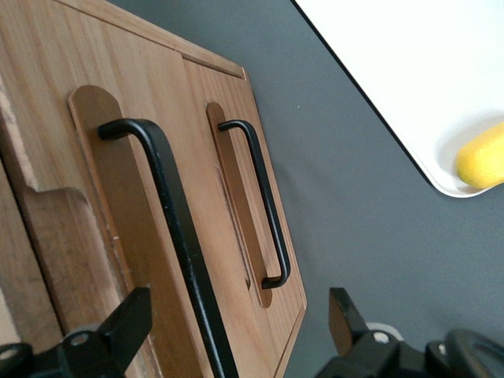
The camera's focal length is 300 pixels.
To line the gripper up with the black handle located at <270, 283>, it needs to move twenty-three millimetres to the right.
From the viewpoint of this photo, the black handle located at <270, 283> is two hundred ninety-nine millimetres away.
